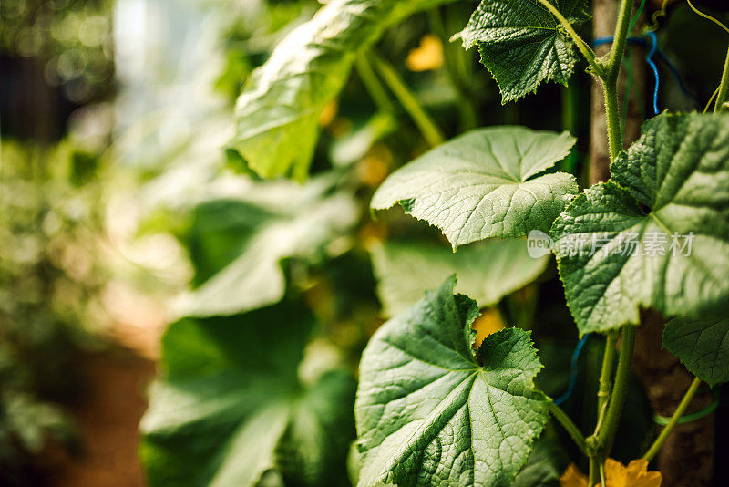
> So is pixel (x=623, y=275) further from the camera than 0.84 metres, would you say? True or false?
False
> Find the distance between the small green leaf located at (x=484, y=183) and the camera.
0.427 metres
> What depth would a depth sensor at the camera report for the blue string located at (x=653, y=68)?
0.473 metres
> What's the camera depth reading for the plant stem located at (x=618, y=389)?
0.426 metres
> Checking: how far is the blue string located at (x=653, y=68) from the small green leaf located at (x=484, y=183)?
0.150 metres
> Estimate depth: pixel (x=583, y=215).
0.375 metres
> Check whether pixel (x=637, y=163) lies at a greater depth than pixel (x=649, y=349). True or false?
False
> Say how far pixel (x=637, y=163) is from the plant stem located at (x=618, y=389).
0.138 metres
